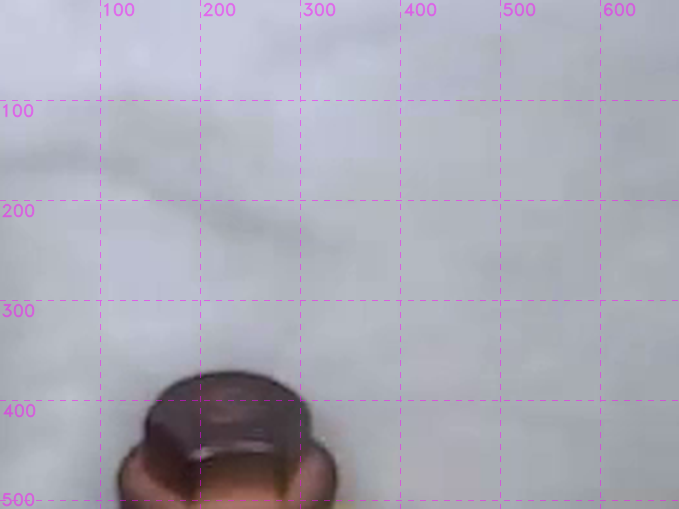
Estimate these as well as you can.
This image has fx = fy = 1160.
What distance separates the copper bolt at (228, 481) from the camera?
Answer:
4.5 inches
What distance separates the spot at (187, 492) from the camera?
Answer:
4.5 inches
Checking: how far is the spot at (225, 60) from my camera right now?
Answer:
5.0 inches
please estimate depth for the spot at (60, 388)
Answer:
5.4 inches
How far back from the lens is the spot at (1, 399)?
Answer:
5.4 inches
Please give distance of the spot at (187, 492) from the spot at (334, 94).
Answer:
1.8 inches
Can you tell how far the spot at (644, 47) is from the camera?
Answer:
4.9 inches
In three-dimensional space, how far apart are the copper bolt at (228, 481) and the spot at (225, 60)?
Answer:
1.8 inches
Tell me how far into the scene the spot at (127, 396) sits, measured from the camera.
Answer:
5.4 inches
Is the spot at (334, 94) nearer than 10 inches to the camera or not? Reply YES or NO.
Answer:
YES
